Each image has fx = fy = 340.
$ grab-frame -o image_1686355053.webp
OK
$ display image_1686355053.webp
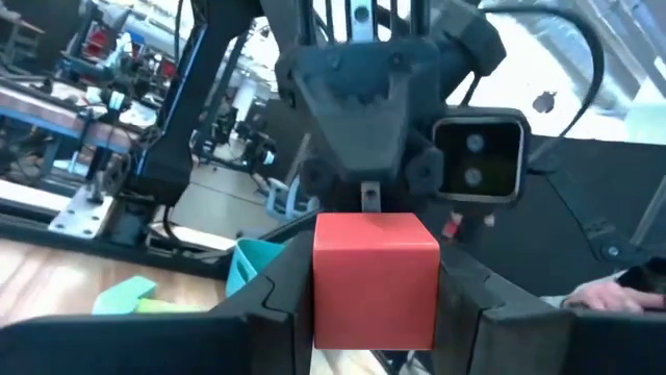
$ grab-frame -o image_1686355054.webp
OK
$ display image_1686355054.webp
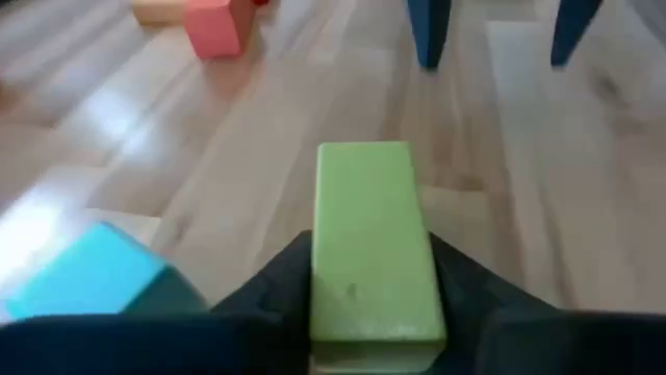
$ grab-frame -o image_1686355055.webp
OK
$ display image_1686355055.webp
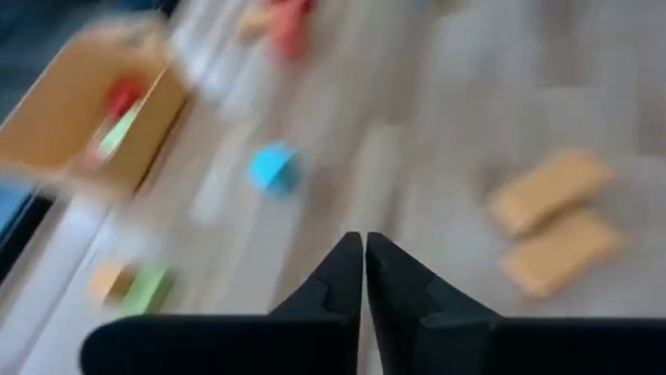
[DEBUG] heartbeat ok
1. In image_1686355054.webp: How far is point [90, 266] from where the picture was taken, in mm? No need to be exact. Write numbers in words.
Eighty-nine millimetres
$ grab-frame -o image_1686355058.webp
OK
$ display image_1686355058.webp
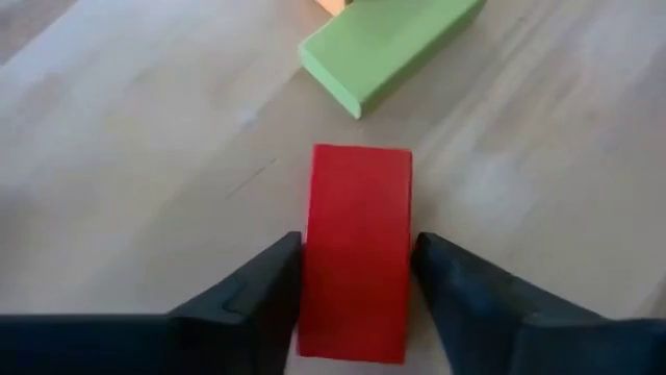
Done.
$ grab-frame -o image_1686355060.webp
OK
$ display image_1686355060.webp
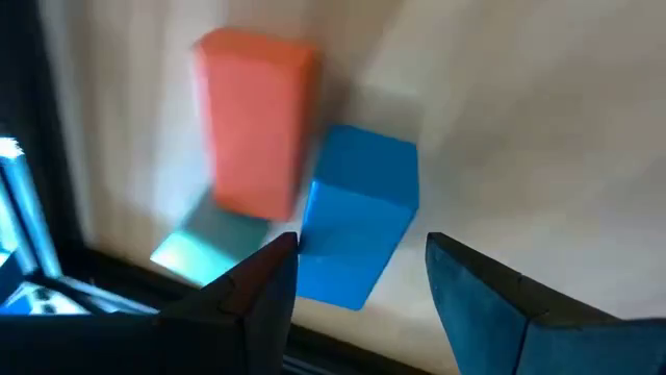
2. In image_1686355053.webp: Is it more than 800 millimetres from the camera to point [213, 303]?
No
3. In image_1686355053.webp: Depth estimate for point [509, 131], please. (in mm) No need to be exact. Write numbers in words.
One hundred seventy-three millimetres
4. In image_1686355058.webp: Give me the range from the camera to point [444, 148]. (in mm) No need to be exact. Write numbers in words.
One hundred ten millimetres
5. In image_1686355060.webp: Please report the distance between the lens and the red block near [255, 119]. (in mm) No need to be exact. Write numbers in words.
One hundred millimetres
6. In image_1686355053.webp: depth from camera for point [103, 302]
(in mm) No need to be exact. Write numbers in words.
Three hundred thirty-four millimetres
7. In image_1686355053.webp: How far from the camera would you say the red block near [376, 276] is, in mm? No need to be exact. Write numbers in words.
Eighty-one millimetres
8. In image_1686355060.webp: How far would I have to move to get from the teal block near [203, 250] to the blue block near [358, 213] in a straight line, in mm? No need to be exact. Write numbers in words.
Sixty-one millimetres
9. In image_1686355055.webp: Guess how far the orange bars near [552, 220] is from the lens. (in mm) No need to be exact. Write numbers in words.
Two hundred eighteen millimetres
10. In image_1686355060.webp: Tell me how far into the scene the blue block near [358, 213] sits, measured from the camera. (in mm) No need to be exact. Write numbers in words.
One hundred millimetres
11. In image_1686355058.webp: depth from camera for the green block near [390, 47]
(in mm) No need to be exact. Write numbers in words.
One hundred five millimetres
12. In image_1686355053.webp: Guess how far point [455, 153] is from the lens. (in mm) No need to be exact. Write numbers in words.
One hundred eighty millimetres
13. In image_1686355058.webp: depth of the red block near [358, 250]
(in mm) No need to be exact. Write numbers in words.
Ninety-one millimetres
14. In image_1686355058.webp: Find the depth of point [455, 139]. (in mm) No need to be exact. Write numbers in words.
One hundred ten millimetres
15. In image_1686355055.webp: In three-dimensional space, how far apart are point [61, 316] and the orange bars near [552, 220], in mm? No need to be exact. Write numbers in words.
Four hundred thirty millimetres
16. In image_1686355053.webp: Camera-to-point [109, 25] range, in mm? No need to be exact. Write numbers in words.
Two thousand six hundred seventy millimetres
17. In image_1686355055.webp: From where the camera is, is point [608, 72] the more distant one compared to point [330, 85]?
No
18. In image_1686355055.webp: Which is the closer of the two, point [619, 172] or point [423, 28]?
Point [619, 172]
